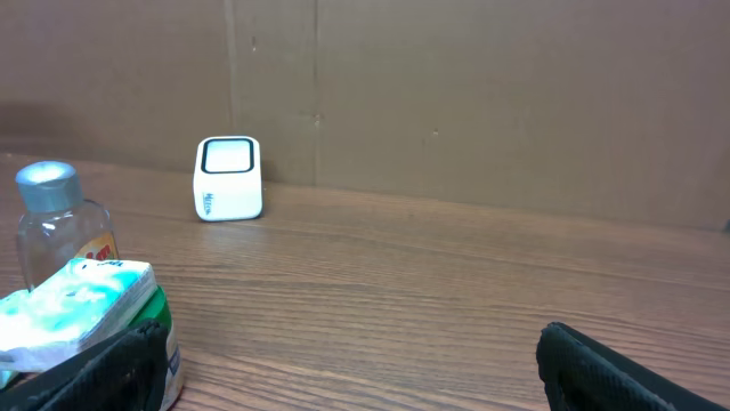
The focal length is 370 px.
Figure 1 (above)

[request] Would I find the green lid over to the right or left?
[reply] Left.
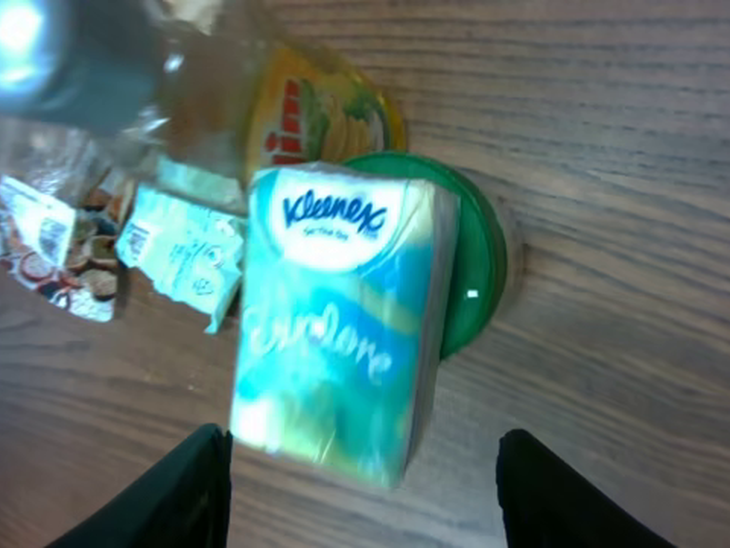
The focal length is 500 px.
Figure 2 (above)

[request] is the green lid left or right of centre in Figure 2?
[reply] Right.
